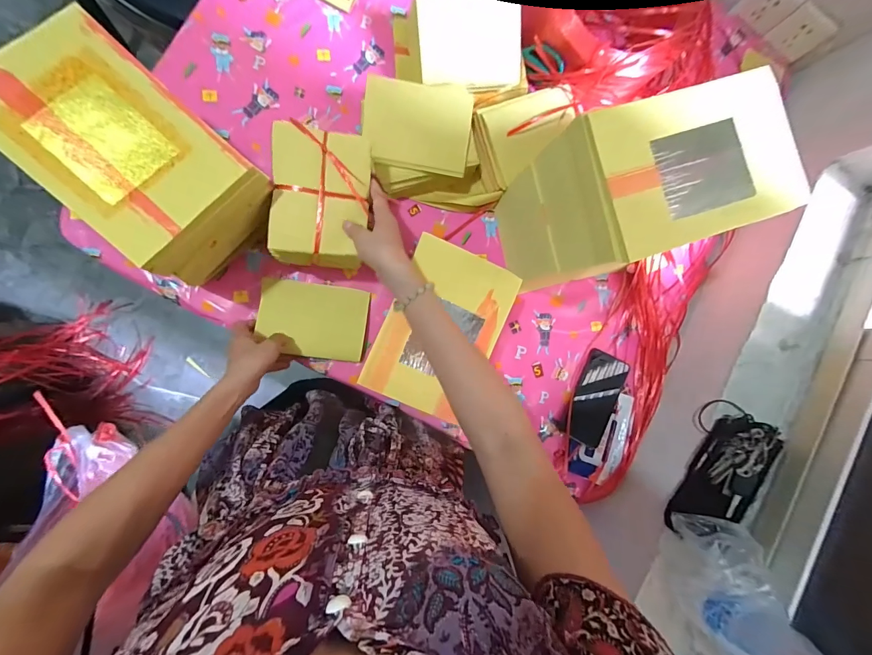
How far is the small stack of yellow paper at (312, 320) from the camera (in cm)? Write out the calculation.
Endpoints: (256, 313), (367, 328)
Real size ≈ 17.9 cm
Size in the image = √((367 - 256)² + (328 - 313)²) = 112 px
Focal length ≈ 370 px
Depth = focal length × real size / size in the image = 370 × 17.9 / 112 = 59.1 cm
